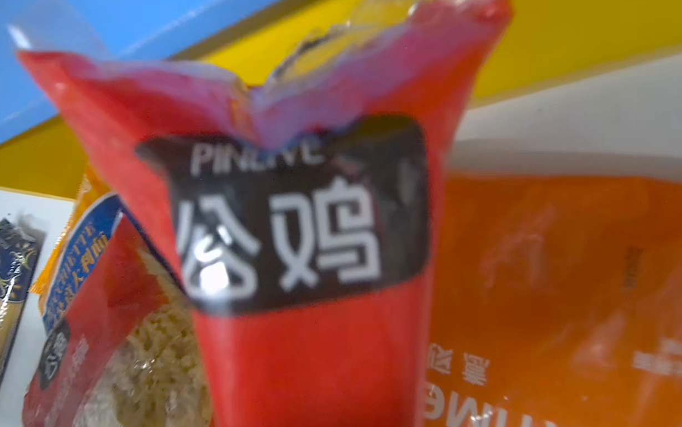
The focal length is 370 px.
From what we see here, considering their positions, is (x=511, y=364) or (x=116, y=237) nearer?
(x=511, y=364)

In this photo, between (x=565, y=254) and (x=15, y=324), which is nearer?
(x=565, y=254)

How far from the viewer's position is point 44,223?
448 millimetres

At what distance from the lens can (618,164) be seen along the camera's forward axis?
18.7 centimetres

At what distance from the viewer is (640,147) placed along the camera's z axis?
184mm

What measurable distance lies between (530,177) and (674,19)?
0.10 metres

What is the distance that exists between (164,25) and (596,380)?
215 millimetres

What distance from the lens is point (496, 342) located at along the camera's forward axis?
0.550ft

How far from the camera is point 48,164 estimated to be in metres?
0.34

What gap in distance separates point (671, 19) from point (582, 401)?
0.17 metres

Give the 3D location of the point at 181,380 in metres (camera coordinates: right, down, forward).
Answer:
(-0.093, 0.091, 0.217)

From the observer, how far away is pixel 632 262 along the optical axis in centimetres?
15.2

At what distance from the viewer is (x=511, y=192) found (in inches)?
6.90

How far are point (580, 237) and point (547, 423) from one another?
0.07m

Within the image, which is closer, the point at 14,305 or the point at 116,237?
the point at 116,237

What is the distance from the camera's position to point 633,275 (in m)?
0.15

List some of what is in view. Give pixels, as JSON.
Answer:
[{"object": "pack", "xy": [311, 369]}]

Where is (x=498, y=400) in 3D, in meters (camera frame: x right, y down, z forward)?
(0.069, 0.076, 0.165)
